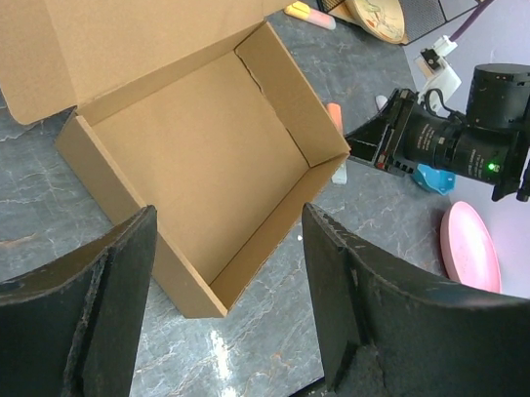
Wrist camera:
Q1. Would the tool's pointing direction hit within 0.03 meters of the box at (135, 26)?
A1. Nope.

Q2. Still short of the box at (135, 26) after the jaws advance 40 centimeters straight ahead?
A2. Nope.

